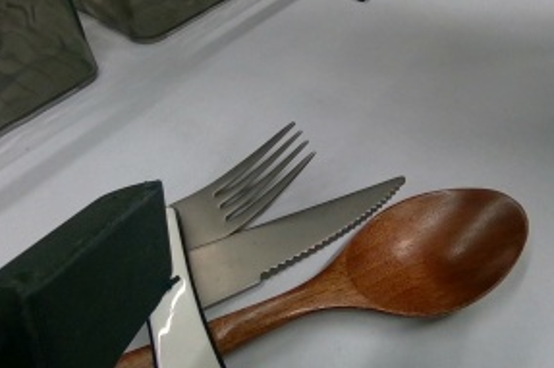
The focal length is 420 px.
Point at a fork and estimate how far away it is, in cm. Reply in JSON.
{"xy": [251, 183], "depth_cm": 16.2}
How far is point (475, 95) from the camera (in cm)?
21.5
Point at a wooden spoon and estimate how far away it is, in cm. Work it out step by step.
Pixel: (408, 249)
Edges: (212, 328), (528, 222)
Apparent span = √((528 - 212)² + (328 - 222)²) = 333 px
Real span ≈ 10.7 cm
Depth = focal length × real span / apparent span = 420 × 10.7 / 333 = 13.5 cm
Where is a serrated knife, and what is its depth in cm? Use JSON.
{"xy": [311, 236], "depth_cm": 14.9}
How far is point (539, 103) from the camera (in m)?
0.217
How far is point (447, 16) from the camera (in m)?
0.264
